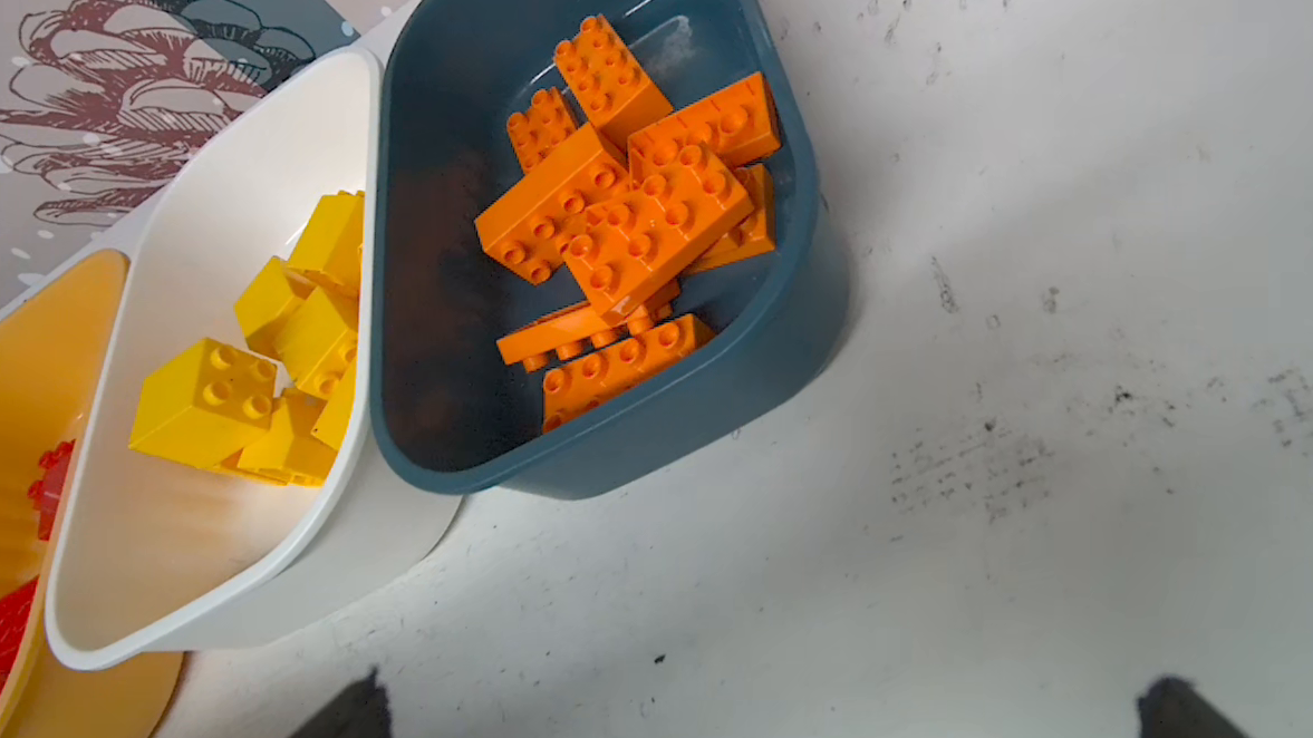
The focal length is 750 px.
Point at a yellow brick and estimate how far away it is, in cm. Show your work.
Location: (206, 398)
Opposite edges: (143, 386), (269, 422)
Size in the image = sqrt((269 - 143)^2 + (422 - 386)^2) = 131 px
True size ≈ 5.1 cm
Depth = focal length * true size / size in the image = 750 * 5.1 / 131 = 29.2 cm
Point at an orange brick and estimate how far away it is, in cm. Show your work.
Location: (527, 226)
Opposite edges: (499, 261), (611, 148)
Size in the image = sqrt((611 - 499)^2 + (261 - 148)^2) = 159 px
True size ≈ 6.4 cm
Depth = focal length * true size / size in the image = 750 * 6.4 / 159 = 30.2 cm
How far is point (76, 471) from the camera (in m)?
0.312
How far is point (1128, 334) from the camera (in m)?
0.215
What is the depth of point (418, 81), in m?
0.344
